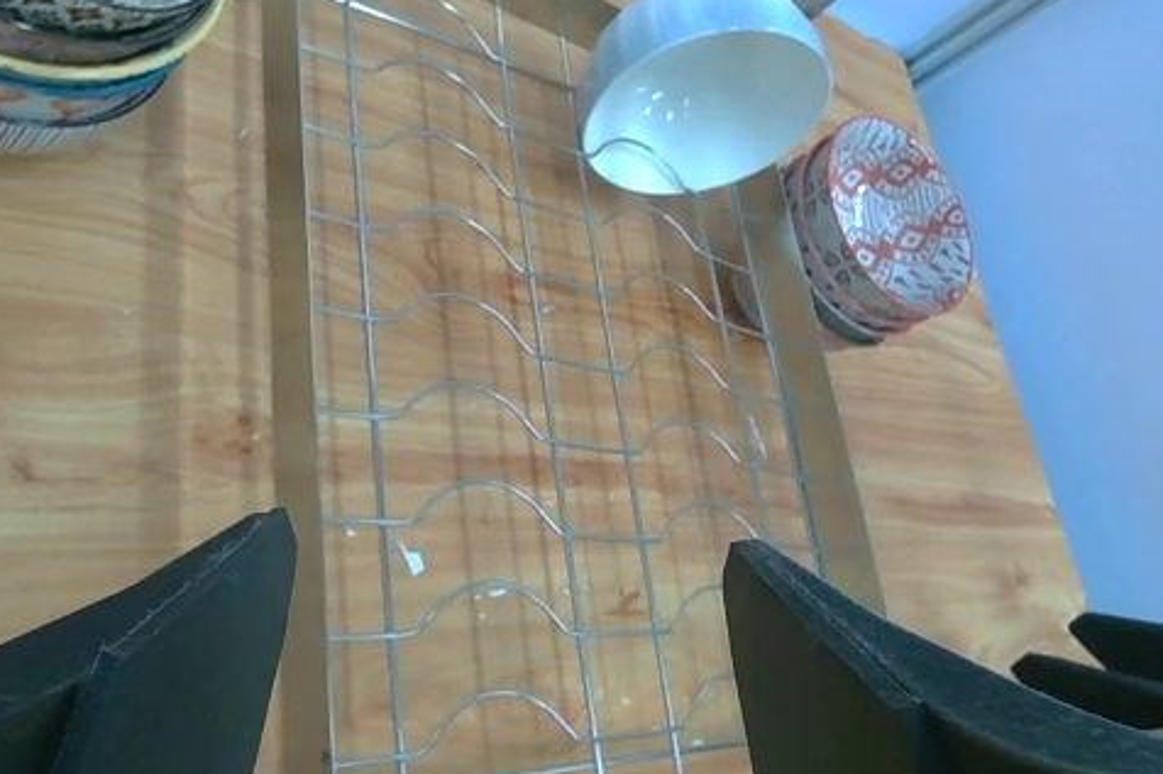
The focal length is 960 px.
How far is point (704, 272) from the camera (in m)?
0.57
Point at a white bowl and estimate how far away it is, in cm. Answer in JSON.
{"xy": [709, 76], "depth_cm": 44.2}
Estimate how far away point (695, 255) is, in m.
0.57
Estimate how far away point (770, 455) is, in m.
0.55
